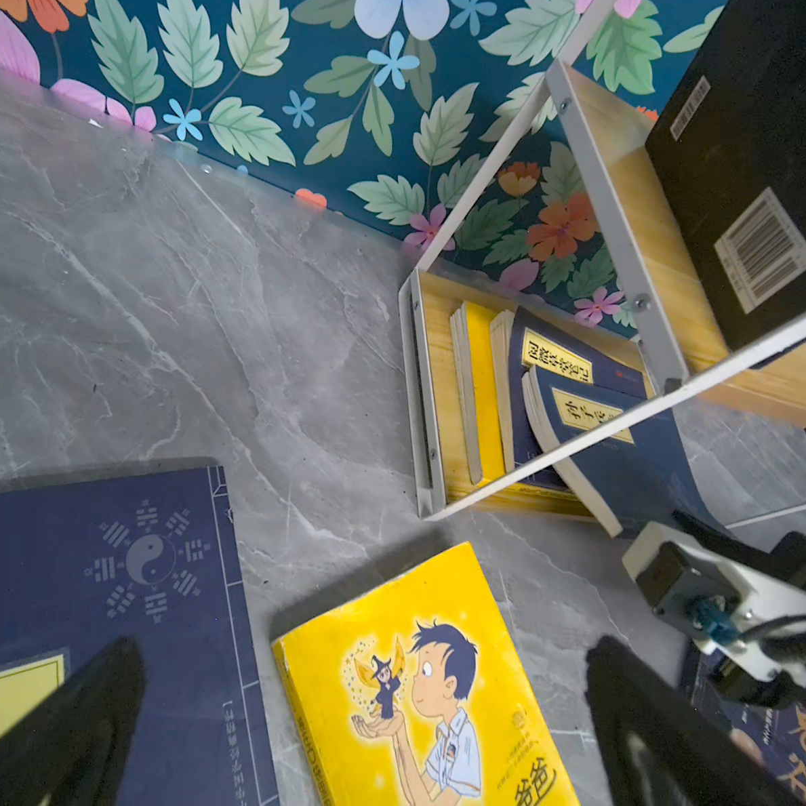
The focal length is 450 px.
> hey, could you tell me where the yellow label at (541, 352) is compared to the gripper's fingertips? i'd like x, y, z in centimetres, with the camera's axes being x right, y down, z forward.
(13.5, -8.8, 25.7)
